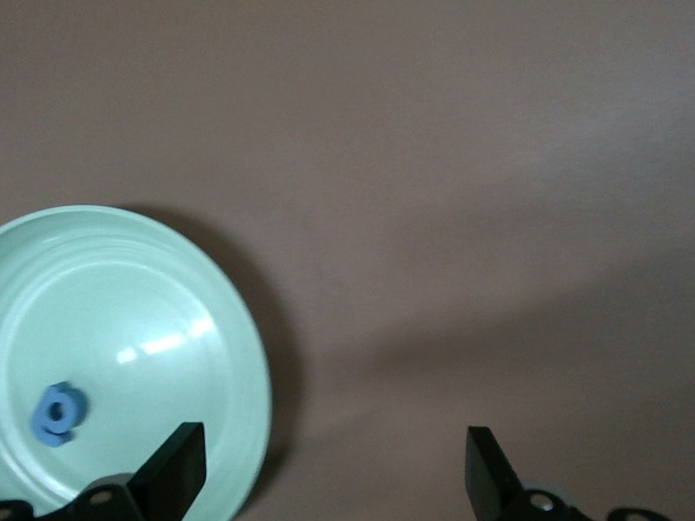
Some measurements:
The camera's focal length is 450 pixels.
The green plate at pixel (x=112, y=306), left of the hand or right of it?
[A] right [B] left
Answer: B
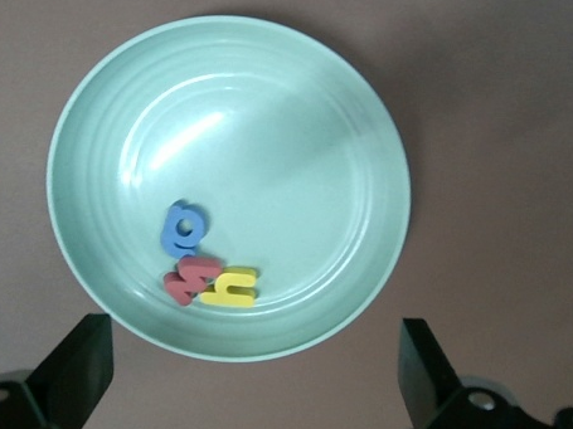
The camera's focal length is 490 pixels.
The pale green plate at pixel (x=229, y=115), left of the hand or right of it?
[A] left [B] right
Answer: A
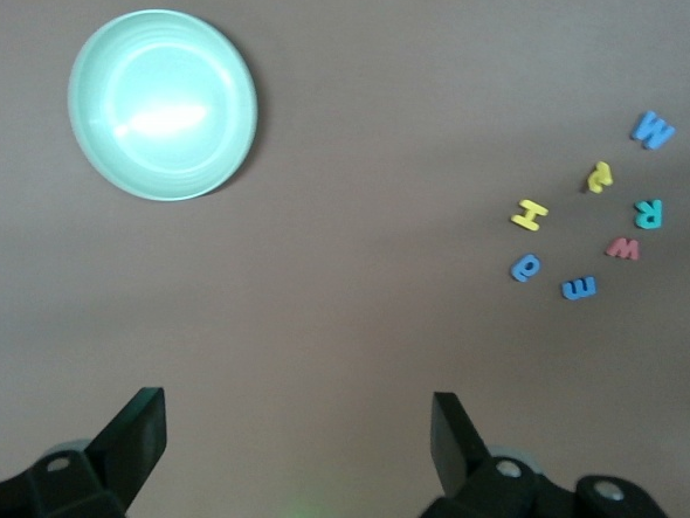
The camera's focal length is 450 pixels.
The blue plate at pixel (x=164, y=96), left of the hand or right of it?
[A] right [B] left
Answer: B
